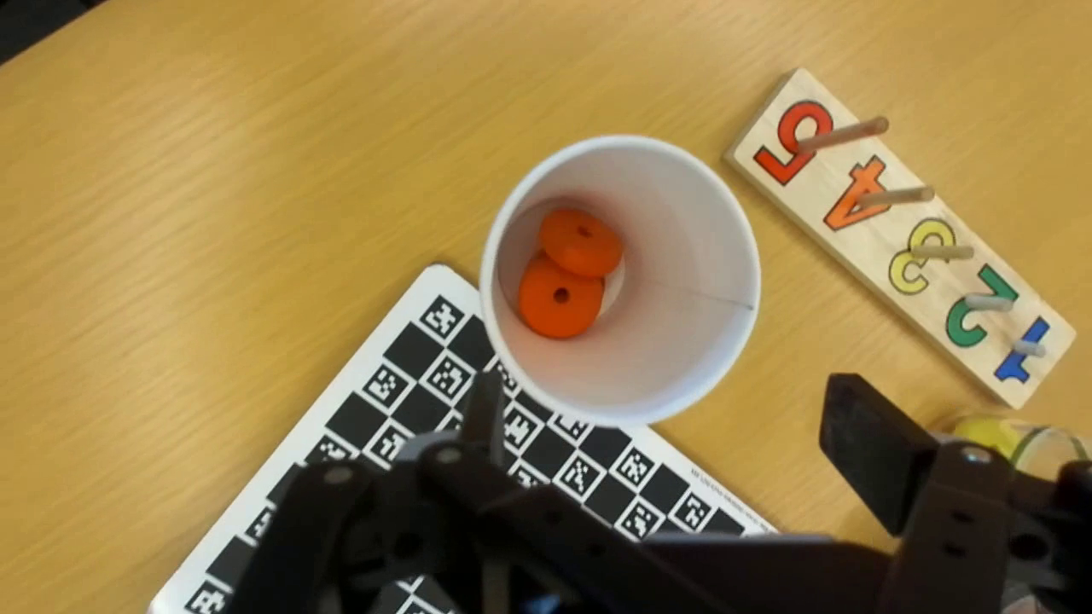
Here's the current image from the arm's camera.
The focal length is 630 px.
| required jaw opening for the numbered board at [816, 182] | 57mm |
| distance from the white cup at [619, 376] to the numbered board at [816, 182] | 151mm |
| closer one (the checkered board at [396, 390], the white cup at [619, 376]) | The white cup |
